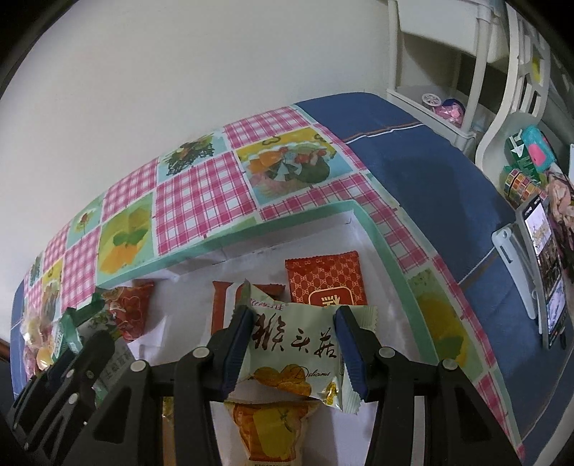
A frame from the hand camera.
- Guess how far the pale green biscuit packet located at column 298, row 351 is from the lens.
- 104 mm.
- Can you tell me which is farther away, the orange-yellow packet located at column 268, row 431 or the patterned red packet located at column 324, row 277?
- The patterned red packet.
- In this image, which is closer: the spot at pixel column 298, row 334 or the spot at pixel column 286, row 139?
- The spot at pixel column 298, row 334.
